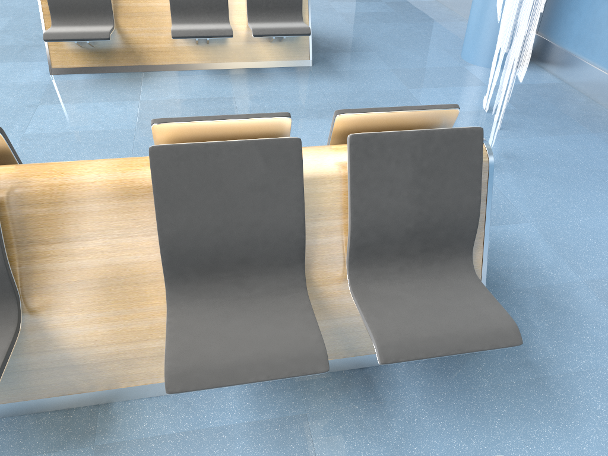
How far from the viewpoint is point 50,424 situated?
1850mm

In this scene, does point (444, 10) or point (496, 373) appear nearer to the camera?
point (496, 373)

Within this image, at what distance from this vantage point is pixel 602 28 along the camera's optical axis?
4320 millimetres

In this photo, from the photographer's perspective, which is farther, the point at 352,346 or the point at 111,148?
the point at 111,148

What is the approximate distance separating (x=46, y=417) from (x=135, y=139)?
2158 mm

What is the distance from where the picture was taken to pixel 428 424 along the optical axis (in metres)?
1.90

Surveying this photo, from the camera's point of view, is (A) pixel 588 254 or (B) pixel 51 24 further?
(B) pixel 51 24

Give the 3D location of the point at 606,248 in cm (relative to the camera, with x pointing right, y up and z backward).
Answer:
(160, -11, -279)

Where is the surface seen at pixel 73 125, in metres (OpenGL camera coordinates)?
(-1.63, 0.73, -3.73)

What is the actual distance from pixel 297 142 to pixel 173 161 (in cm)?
40

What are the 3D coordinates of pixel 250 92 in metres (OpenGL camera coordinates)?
(-0.44, 1.11, -4.32)

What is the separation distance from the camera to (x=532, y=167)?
11.4 feet

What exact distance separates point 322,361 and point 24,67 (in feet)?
14.1

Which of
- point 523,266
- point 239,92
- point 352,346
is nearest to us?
point 352,346

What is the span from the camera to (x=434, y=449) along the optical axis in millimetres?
1825

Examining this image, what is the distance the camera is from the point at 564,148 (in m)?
3.71

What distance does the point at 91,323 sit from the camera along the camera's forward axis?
1.83 metres

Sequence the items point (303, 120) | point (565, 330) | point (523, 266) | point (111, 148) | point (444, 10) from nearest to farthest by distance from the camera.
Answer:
point (565, 330) → point (523, 266) → point (111, 148) → point (303, 120) → point (444, 10)

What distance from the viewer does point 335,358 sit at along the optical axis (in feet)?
6.77

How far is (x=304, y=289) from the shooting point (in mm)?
1886

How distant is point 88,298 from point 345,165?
100 cm

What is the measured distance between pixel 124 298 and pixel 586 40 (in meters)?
4.45

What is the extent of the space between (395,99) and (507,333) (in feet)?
9.63
